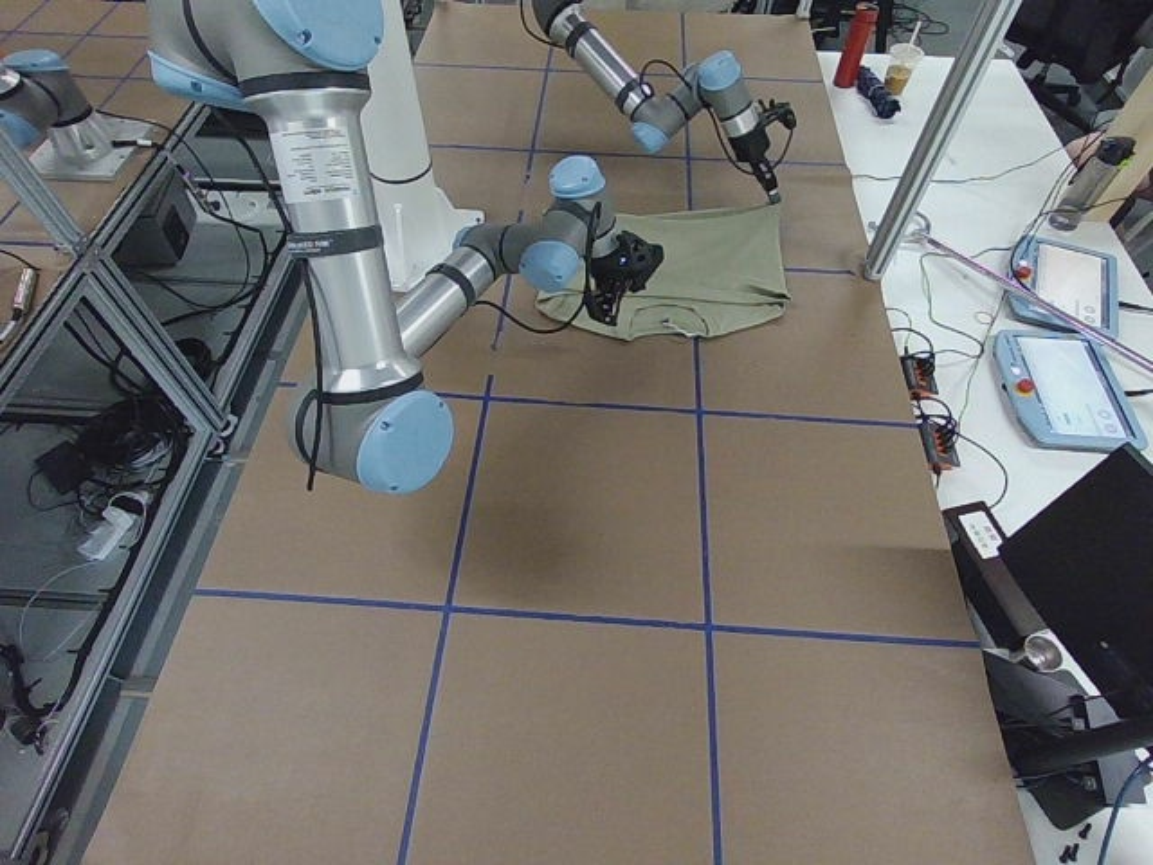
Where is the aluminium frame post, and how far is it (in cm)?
(989, 29), 101.6 cm
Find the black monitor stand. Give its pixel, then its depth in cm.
(1054, 737), 97.3 cm
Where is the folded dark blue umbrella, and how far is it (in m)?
(869, 85), 2.032 m
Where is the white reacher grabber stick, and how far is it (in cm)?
(1015, 289), 152.6 cm
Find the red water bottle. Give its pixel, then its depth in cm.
(860, 29), 194.7 cm
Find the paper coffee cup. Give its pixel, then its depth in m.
(905, 58), 2.010 m
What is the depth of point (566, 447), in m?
1.189
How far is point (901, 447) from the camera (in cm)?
118.8
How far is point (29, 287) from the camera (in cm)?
143.4
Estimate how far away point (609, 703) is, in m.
0.943
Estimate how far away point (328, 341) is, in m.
0.681
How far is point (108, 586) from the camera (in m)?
1.784
